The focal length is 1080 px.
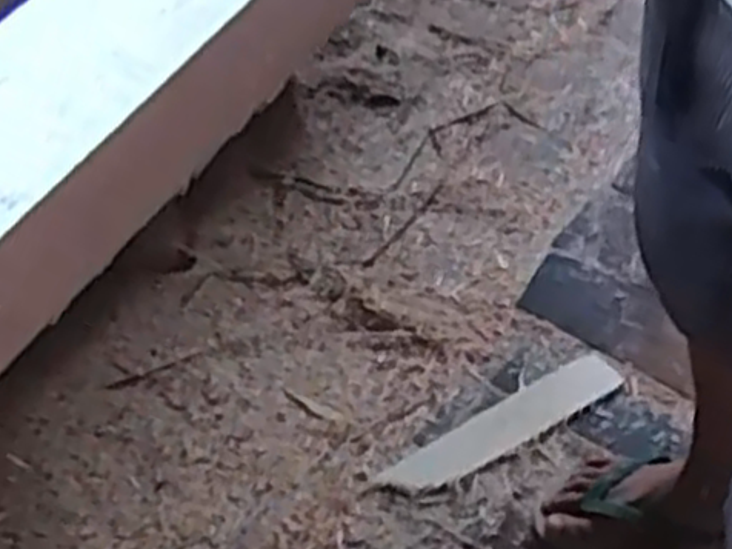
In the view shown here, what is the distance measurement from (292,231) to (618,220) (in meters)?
0.456

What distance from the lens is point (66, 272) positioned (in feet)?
1.573

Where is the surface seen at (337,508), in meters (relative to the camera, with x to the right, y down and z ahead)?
(-0.033, 0.273, 1.272)

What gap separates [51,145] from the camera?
47.5 centimetres

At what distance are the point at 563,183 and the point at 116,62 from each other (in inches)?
44.02

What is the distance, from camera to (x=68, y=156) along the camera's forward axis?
18.55 inches

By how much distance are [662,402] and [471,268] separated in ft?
1.051

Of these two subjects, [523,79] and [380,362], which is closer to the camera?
[380,362]

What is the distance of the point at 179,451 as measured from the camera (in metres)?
1.347

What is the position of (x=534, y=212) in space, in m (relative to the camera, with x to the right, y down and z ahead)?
(0.239, -0.087, 1.526)

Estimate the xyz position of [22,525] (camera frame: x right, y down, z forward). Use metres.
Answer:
(-0.395, 0.290, 1.288)

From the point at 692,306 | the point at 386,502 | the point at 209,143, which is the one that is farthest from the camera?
the point at 386,502

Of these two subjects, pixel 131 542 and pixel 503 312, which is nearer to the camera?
pixel 131 542

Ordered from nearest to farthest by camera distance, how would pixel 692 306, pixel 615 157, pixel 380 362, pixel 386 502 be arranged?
1. pixel 692 306
2. pixel 386 502
3. pixel 380 362
4. pixel 615 157

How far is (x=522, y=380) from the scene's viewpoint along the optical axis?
1.353m

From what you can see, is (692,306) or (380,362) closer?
(692,306)

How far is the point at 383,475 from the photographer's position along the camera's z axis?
129.0cm

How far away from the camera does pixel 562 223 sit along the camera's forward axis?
1.502 metres

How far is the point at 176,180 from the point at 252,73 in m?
0.069

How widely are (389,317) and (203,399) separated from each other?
0.260m

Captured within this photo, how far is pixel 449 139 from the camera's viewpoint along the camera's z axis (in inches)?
64.09

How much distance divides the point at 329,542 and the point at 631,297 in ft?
1.654

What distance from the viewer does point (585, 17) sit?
176.0 cm
